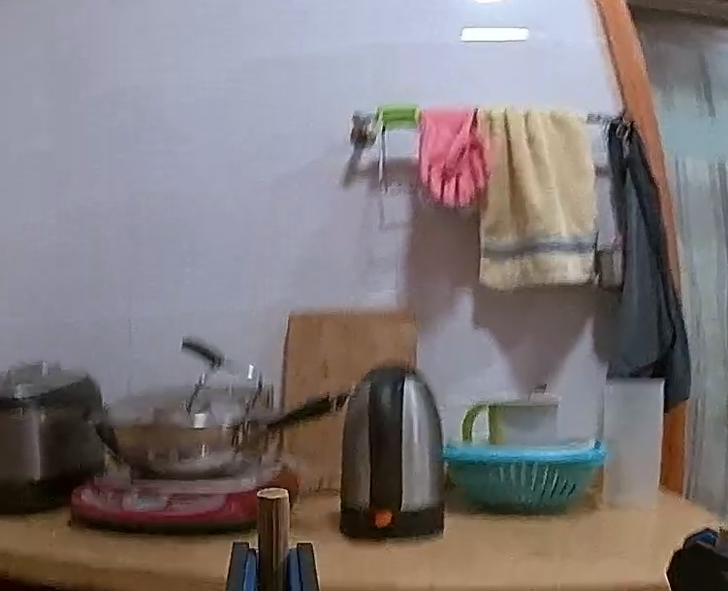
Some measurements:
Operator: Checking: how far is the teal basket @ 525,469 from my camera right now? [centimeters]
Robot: Depth: 83.5 cm.
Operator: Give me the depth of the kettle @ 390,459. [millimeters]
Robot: Looks like 731 mm.
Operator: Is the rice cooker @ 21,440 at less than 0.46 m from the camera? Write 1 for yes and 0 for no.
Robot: 0
